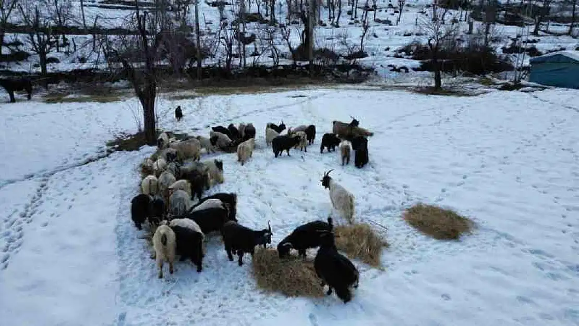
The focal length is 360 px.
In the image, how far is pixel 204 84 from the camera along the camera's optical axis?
1073 inches

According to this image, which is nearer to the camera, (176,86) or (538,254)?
(538,254)

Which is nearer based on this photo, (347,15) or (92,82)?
(92,82)

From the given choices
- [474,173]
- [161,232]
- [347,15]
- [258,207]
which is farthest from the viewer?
[347,15]

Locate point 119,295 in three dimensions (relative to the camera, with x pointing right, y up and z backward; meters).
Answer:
(-2.40, -1.87, -5.09)

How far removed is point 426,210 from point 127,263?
5765 mm

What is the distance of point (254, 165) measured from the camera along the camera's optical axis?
33.6 ft

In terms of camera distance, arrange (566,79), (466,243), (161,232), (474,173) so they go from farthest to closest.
(566,79) → (474,173) → (466,243) → (161,232)

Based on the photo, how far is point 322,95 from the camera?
21.4 m

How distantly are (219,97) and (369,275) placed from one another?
17384mm

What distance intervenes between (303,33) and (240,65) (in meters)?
8.21

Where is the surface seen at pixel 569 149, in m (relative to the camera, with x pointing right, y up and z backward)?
(8.80, 0.43, -11.33)

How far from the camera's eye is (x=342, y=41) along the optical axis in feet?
132

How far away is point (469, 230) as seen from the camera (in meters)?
6.80

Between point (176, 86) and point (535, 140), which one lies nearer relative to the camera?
point (535, 140)

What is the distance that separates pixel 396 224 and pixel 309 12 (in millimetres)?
29794

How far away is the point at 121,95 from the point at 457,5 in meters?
59.3

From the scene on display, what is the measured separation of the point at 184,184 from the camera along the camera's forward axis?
24.8 ft

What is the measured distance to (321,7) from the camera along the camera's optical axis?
57.9m

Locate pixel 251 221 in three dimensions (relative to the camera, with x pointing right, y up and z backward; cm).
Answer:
(-75, -116, -707)

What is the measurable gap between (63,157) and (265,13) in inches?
1949

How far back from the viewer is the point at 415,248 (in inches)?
246

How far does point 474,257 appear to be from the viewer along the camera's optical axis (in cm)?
595
